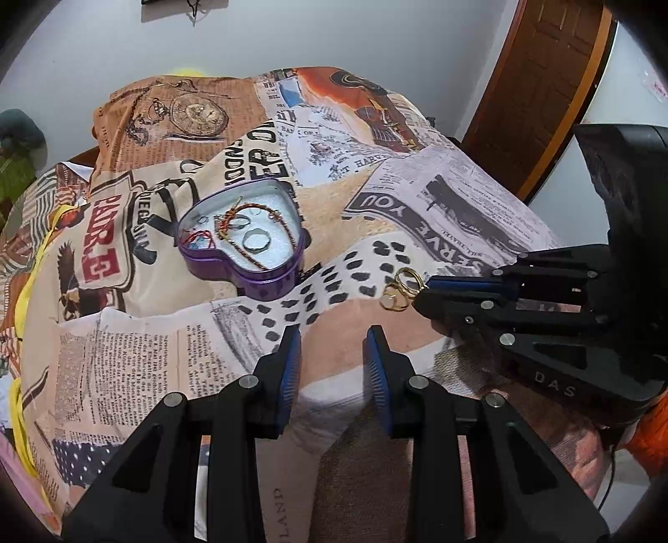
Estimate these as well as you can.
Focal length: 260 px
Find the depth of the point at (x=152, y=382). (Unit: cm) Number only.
12
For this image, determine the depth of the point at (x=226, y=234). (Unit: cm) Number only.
18
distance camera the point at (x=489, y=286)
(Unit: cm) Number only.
12
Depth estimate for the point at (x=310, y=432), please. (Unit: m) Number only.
0.10
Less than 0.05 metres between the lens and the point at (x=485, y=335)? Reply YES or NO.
NO
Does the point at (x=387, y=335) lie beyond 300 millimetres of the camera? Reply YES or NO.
NO
